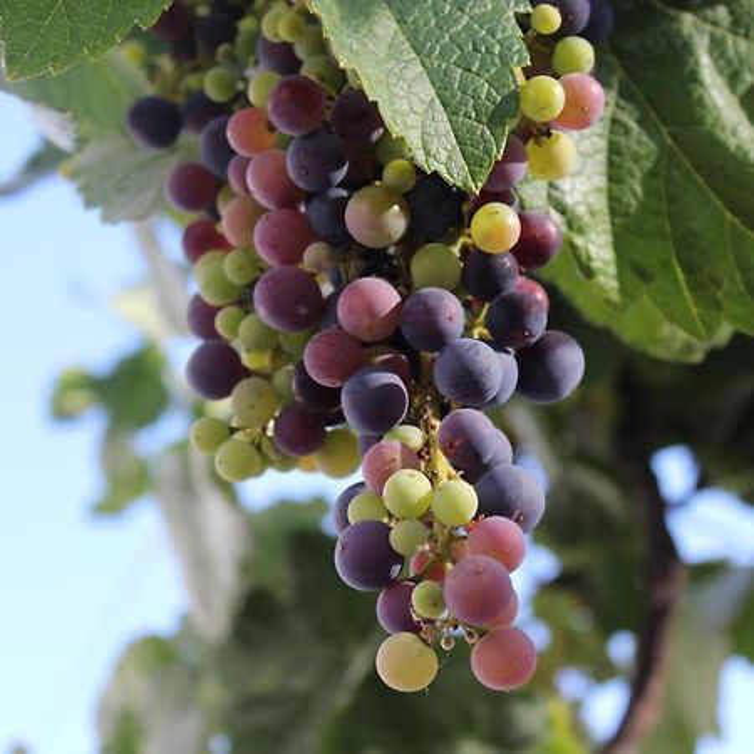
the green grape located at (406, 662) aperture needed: 1.1 centimetres.
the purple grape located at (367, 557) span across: 1.3 centimetres.
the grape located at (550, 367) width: 1.3 centimetres.
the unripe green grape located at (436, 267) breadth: 1.0 centimetres.
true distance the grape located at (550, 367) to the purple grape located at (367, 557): 6.5 centimetres.
